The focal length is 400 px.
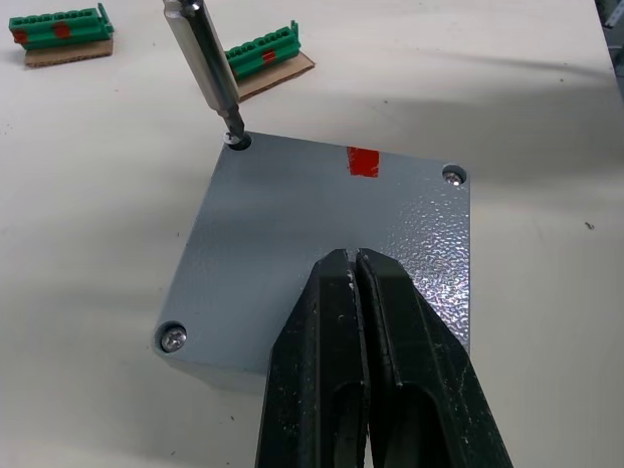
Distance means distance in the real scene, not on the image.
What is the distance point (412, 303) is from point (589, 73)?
8.39 inches

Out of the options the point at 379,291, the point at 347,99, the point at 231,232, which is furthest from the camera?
the point at 347,99

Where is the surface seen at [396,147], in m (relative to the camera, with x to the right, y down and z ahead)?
(0.039, -0.040, 0.181)

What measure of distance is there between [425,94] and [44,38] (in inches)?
7.63

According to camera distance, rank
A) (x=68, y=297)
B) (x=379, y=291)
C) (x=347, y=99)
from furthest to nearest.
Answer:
(x=347, y=99) > (x=68, y=297) > (x=379, y=291)

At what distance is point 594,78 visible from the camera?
20.6 cm

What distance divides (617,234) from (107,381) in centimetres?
19.9

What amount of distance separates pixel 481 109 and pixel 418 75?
3.7 cm

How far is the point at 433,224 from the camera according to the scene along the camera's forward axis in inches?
4.16

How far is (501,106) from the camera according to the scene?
194 millimetres

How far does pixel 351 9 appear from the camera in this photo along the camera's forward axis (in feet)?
0.76

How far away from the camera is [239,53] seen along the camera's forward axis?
190 mm

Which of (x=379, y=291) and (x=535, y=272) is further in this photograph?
(x=535, y=272)

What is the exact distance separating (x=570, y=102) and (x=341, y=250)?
0.17m

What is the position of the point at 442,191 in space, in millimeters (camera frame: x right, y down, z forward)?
(37, -12, 110)

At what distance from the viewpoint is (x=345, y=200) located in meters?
0.11

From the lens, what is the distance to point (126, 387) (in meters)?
0.13

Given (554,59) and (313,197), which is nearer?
(313,197)

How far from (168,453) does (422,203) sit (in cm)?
10.5

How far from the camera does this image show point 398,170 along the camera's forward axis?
112mm

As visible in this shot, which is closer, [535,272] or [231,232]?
[231,232]

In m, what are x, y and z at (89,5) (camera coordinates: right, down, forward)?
(-0.131, -0.135, 0.229)

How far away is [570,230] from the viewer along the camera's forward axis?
15.9 centimetres
